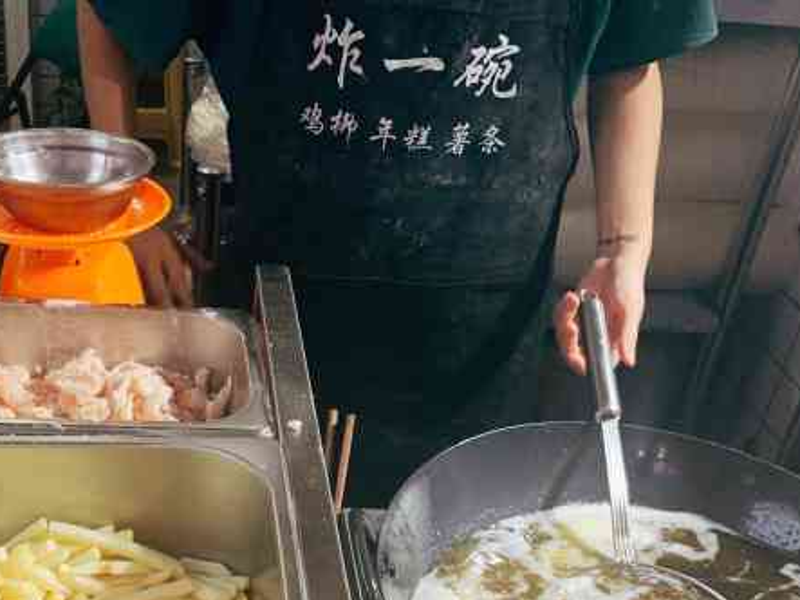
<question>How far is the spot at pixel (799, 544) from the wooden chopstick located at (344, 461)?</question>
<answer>0.317 meters</answer>
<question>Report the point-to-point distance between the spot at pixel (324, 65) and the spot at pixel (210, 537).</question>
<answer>0.384 meters</answer>
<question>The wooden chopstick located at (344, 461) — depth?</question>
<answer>0.990 meters</answer>
